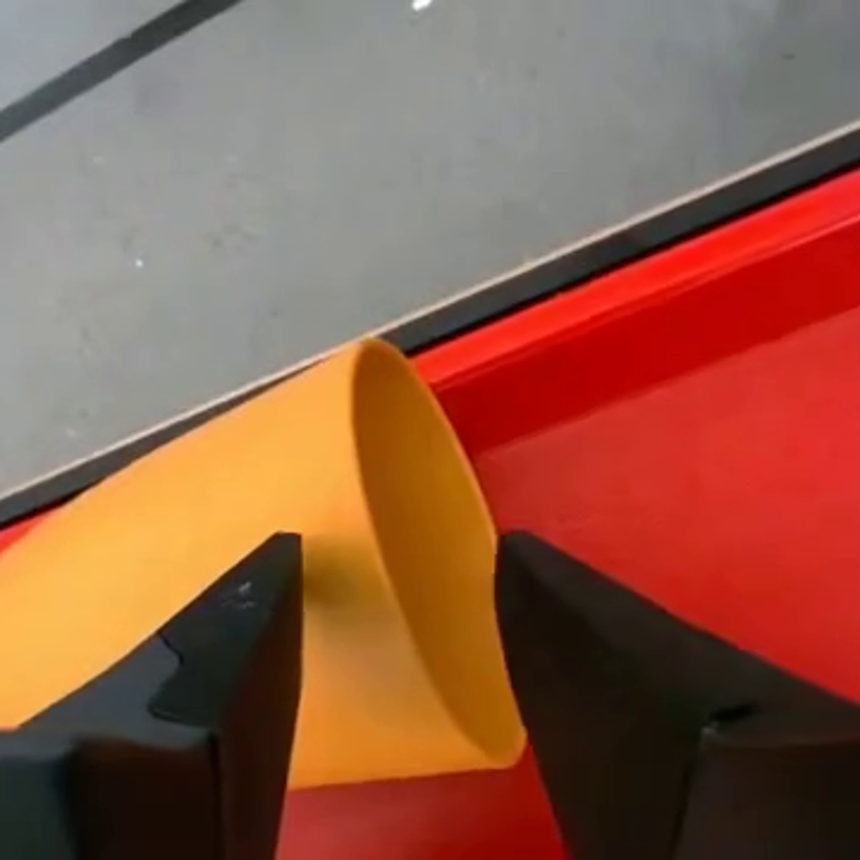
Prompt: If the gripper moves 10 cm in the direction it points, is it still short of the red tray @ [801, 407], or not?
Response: No

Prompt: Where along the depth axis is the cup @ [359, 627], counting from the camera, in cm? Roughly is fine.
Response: 11 cm

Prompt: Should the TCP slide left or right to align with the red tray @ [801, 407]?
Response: Right

